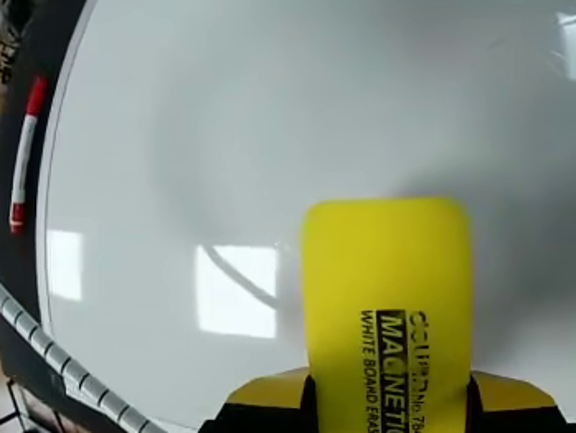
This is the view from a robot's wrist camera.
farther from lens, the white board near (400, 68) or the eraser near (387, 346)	the white board
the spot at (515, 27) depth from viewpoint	6.1 in
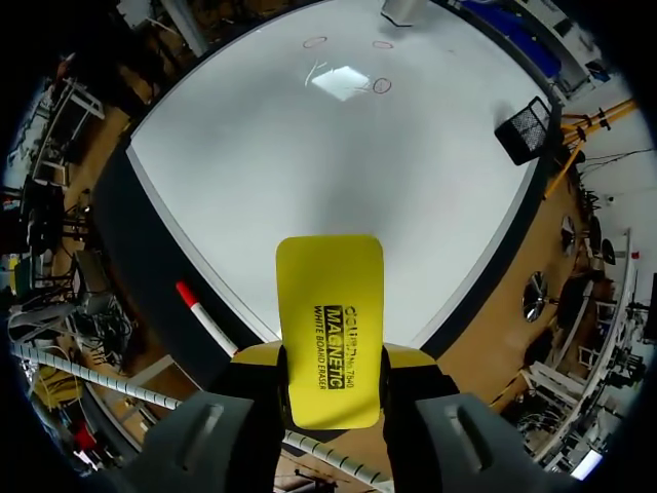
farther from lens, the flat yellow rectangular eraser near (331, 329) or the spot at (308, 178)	the spot at (308, 178)
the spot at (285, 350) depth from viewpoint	3.7 in
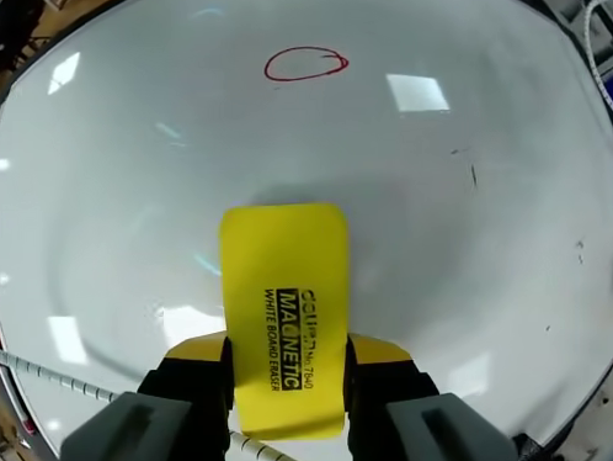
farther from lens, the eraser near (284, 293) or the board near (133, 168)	the board
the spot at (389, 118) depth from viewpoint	5.1 in
